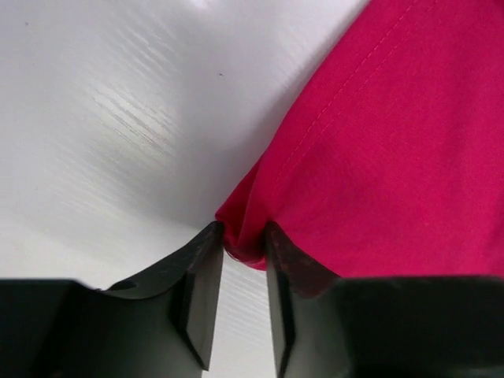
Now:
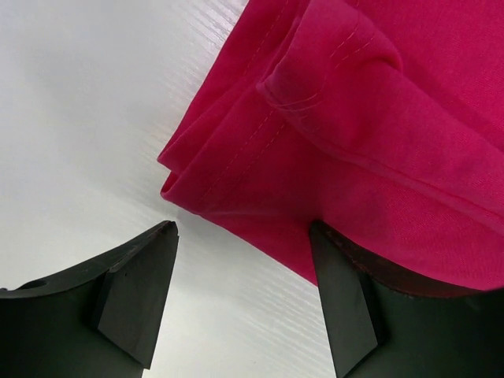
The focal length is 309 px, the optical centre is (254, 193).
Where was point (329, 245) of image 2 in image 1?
on the gripper
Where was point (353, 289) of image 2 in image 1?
on the gripper
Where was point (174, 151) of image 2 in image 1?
moved
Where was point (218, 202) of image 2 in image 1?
moved
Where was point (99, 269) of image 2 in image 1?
on the gripper
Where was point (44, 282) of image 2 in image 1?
on the gripper
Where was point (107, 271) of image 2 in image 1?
on the gripper
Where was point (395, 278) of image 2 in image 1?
on the gripper
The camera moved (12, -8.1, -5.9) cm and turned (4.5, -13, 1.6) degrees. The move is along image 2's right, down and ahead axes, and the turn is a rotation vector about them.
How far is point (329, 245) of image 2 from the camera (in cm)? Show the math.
Match in image 1: it moves with the camera, so can't triangulate
Depth by eye ≈ 11.3 cm
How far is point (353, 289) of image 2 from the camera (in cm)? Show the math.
Match in image 1: it moves with the camera, so can't triangulate
Depth by eye ≈ 8.5 cm
